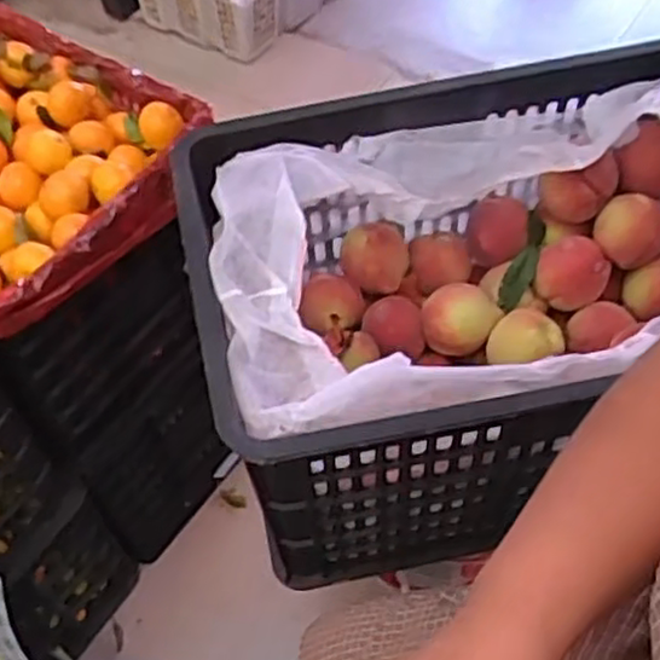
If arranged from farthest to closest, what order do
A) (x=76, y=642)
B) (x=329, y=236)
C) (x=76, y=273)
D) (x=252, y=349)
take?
(x=76, y=642)
(x=329, y=236)
(x=76, y=273)
(x=252, y=349)

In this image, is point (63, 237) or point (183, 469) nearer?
point (63, 237)

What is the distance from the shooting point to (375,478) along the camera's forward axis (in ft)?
2.072

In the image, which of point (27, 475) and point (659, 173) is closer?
point (659, 173)

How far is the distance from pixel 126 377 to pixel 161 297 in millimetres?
98

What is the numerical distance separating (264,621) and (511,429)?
600 mm

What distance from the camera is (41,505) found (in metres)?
0.898

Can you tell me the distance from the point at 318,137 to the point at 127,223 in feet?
0.668

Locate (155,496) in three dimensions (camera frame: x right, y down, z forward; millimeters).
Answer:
(-228, 219, 1070)

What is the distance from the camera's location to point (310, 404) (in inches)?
22.54

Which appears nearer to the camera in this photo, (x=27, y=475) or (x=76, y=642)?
(x=27, y=475)

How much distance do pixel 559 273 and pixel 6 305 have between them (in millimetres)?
506

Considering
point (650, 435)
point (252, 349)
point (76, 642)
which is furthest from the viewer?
point (76, 642)

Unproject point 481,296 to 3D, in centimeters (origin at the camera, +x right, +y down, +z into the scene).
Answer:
(14.5, -2.9, 80.2)

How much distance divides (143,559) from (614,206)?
0.735 meters

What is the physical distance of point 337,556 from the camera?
0.731 metres

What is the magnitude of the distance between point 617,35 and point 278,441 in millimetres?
1842

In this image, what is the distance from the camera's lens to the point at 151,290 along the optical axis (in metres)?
0.932

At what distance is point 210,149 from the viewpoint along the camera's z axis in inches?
28.90

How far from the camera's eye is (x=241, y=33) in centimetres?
177.2

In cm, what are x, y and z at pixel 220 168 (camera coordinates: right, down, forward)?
(-9.2, -13.3, 73.4)

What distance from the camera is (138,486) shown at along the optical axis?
1.033 meters

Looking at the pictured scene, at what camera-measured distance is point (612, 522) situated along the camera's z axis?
353mm
